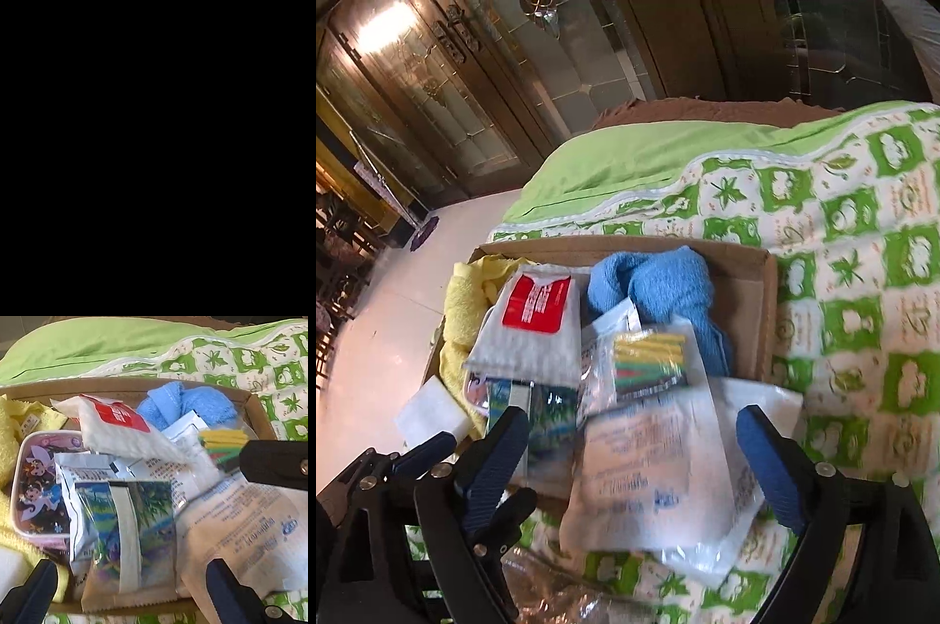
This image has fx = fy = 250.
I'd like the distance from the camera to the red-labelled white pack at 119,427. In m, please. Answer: 0.166 metres.
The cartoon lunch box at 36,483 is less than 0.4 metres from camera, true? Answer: Yes
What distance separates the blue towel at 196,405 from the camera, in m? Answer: Roughly 0.226 metres.
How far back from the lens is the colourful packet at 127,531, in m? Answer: About 0.157 metres from the camera.
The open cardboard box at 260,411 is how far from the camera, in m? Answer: Roughly 0.256 metres.
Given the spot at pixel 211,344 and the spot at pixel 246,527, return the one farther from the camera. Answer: It would be the spot at pixel 211,344.
